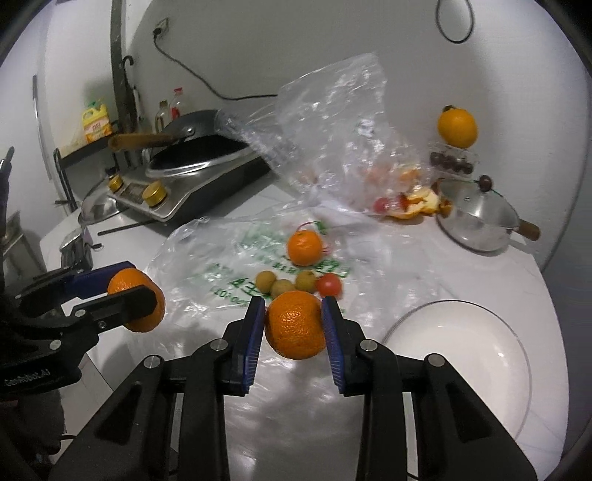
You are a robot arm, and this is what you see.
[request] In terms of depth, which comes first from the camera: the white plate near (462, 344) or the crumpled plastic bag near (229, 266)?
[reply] The white plate.
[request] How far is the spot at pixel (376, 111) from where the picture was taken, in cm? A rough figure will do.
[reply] 31 cm.
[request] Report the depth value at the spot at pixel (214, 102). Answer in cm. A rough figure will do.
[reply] 66 cm.
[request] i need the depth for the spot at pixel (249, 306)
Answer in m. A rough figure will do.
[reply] 0.11 m.
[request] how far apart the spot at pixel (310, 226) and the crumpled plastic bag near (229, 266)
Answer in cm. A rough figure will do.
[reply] 12 cm.
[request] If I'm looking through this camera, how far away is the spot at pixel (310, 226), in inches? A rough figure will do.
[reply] 12 in.
